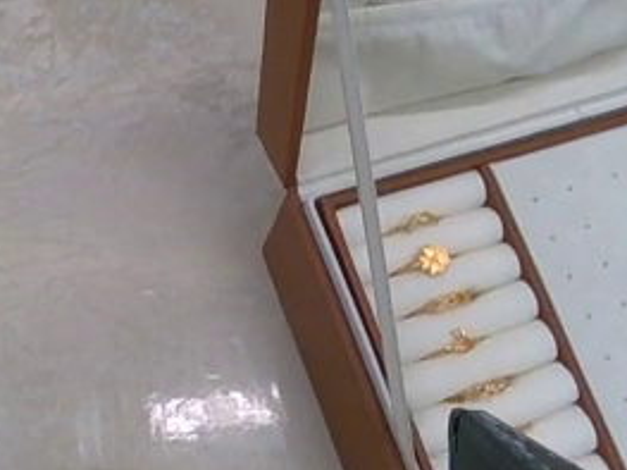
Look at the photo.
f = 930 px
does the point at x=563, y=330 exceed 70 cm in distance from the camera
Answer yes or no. No.
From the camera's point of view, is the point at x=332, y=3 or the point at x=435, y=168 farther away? The point at x=435, y=168.
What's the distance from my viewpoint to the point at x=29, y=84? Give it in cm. 37.0 cm.
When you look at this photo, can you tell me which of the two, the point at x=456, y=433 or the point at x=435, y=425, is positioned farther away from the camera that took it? The point at x=435, y=425.
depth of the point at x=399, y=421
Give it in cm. 28.8 cm.
